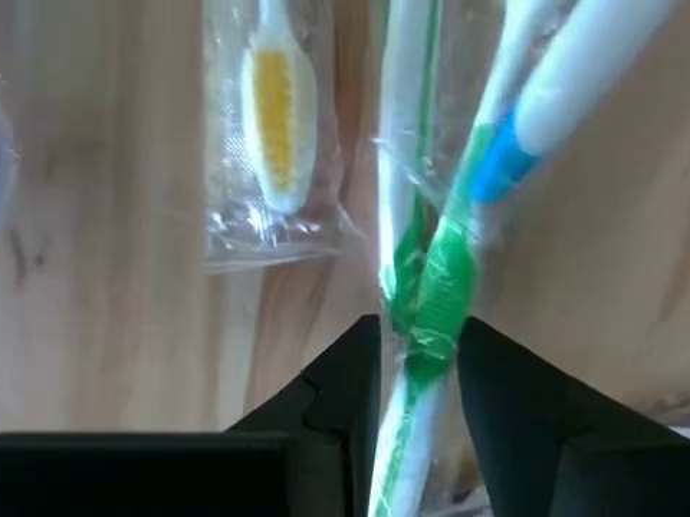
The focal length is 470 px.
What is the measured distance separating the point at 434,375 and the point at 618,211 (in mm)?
62

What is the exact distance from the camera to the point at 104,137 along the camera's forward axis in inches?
3.77

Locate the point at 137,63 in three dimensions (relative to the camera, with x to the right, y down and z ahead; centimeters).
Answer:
(-4.0, -3.8, 9.2)

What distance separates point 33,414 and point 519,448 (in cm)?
10.9

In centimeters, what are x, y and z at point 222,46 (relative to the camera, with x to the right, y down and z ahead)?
(-2.3, -4.1, 9.1)

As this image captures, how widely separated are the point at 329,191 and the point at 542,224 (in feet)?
0.174

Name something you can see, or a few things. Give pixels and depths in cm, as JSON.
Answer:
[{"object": "green-and-white wrapped toothbrush", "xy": [430, 293], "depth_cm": 10.6}]

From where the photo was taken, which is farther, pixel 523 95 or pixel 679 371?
pixel 679 371

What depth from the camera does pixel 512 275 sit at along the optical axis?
11.5 cm

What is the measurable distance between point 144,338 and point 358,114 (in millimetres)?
70

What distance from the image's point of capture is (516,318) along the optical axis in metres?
0.118

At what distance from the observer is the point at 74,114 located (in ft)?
0.309

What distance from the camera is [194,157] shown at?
0.099 metres

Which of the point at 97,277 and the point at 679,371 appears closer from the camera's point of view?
the point at 97,277

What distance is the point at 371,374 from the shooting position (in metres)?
0.091

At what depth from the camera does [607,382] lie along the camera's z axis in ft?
0.419

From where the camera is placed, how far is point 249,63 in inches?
3.58
